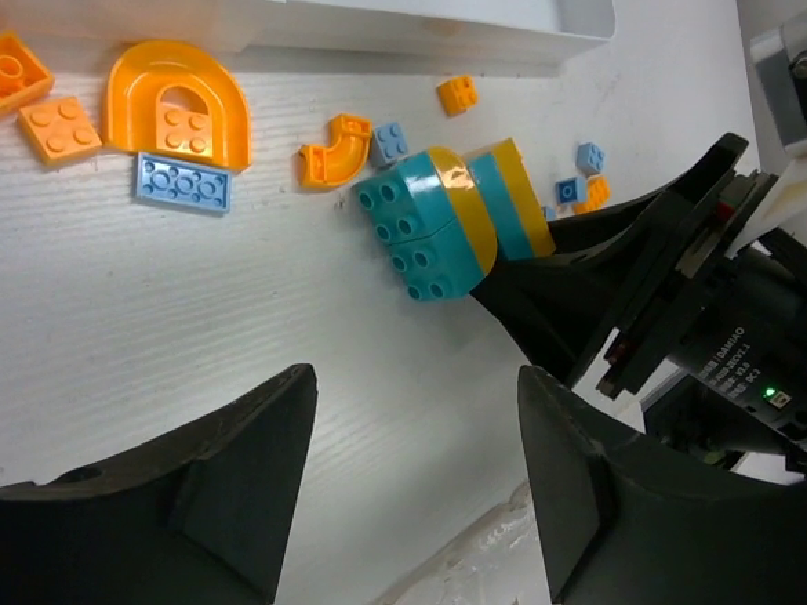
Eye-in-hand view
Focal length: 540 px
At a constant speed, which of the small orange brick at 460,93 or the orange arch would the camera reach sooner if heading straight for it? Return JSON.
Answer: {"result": "the orange arch"}
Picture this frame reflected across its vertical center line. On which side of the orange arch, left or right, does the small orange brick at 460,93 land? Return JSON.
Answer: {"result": "left"}
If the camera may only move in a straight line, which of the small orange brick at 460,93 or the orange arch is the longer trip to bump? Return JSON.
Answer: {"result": "the small orange brick"}
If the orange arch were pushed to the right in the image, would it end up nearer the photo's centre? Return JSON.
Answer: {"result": "yes"}
